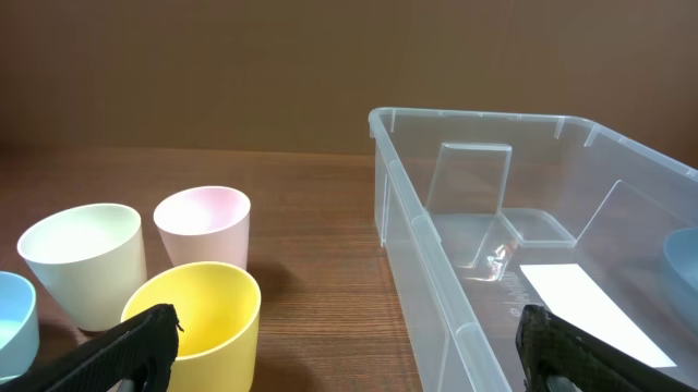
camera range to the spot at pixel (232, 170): 54.9 cm
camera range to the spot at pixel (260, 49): 53.3 cm
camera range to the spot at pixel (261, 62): 54.3 cm
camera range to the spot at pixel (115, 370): 7.1 cm
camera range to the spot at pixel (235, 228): 28.4 cm
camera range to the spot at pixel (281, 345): 28.4 cm
